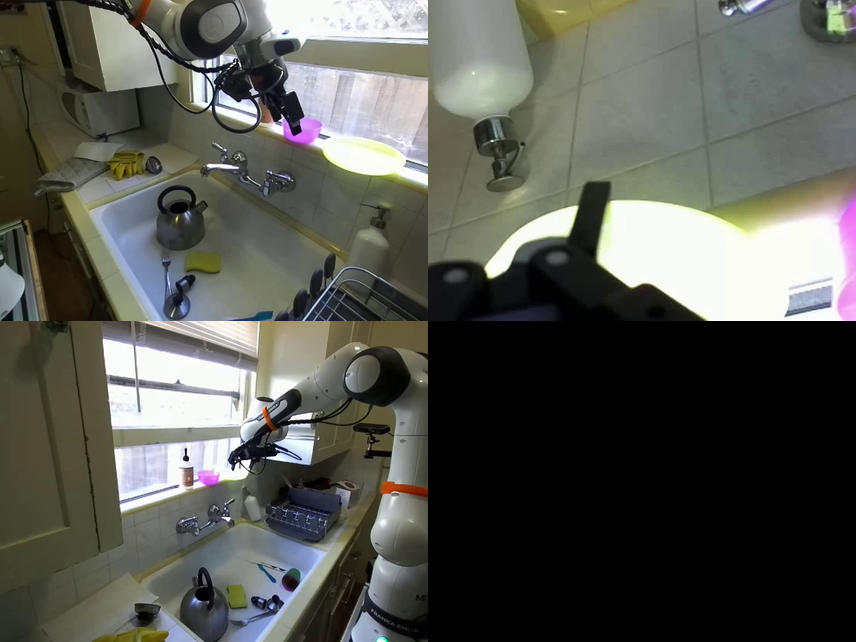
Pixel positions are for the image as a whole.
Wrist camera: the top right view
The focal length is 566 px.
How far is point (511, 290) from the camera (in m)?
0.112
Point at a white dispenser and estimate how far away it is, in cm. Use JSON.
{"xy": [475, 26], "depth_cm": 43.0}
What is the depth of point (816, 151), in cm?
32.5
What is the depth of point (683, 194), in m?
0.351
